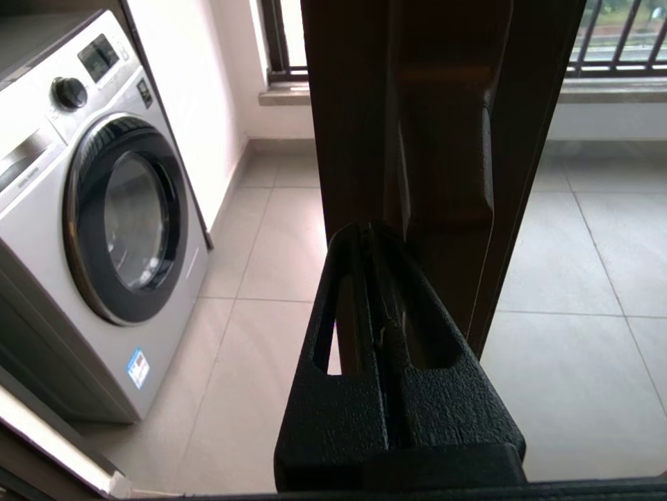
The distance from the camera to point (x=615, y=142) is 64.0 in.
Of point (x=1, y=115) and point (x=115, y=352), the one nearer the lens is point (x=1, y=115).
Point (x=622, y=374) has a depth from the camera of 42.5 in.
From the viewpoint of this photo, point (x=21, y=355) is 37.1 in away.
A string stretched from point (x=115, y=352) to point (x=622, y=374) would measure 47.7 in.
